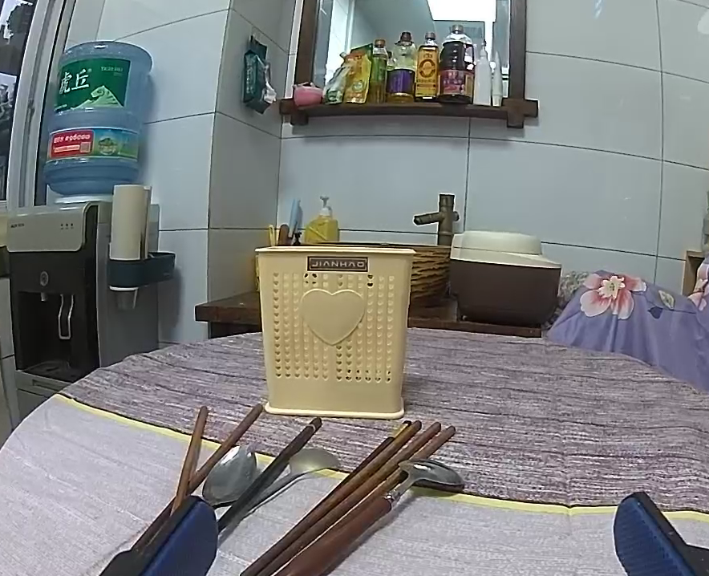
> In this picture, how far from the camera is point [557, 70]? Round it.
1.31 m.
> depth from camera for the wood-handled spoon @ [414, 482]
Round it.
0.31 m.
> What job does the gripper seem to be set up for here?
Putting utensils into a holder
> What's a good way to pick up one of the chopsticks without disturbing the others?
Grip a single chopstick near its free upper end and lift it slowly away from the pile.
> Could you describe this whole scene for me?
A round table with a grey-purple striped cloth holds a cream perforated basket with a heart on its front, and brown chopsticks and metal spoons lie in front of it. Behind it are a tiled wall, a counter with a tap and a woven-looking basin, and a mirror with a shelf of bottles. A water dispenser with a big blue bottle stands on the left, and a purple floral fabric is on the right.
